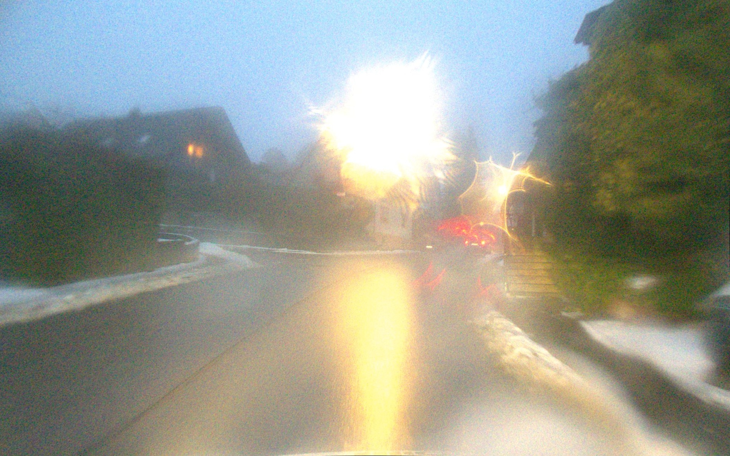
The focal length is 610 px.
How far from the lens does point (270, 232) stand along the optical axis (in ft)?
121

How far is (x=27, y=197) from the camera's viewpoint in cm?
1157

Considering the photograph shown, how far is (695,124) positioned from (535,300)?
18.9ft

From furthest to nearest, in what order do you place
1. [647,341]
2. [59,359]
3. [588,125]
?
[588,125]
[647,341]
[59,359]

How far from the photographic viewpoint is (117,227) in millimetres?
15172

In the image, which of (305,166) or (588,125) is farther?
(305,166)

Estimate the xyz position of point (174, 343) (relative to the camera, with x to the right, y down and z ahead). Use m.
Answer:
(-2.56, 1.47, 7.98)

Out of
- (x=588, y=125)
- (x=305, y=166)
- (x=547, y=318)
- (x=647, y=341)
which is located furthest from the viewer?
(x=305, y=166)

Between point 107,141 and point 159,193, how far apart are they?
6.54 feet

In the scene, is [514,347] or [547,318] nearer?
[514,347]

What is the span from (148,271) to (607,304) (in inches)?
485

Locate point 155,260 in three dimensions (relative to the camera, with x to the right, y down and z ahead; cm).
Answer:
(-628, 100, 1786)

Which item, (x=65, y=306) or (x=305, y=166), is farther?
(x=305, y=166)

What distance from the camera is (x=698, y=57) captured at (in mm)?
9454

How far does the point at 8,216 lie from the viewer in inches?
465

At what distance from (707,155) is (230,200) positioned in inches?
1174

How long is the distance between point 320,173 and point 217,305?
41.3m

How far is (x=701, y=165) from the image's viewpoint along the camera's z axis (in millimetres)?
8981

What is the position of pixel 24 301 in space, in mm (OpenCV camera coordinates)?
(-5951, 1273, 10558)

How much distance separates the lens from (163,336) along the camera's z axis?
27.5ft

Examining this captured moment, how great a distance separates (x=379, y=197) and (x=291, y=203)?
1501 centimetres

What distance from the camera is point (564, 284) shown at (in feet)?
39.4

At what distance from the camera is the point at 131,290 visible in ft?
42.9
